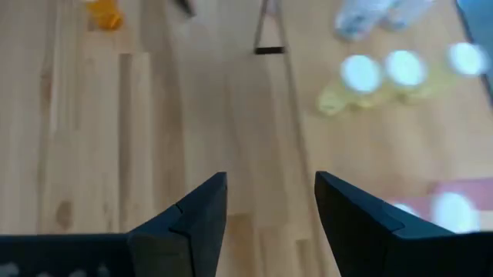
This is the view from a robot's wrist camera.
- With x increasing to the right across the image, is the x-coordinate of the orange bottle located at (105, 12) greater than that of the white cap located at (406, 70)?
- No.
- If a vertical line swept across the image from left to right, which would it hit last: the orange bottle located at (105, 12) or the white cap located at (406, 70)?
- The white cap.
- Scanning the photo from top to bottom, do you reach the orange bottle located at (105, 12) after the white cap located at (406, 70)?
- No.
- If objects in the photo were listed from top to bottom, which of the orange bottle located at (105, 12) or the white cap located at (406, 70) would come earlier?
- The orange bottle.
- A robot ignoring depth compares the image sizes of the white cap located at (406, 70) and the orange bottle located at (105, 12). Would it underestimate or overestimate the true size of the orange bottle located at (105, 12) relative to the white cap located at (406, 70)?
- Underestimate.
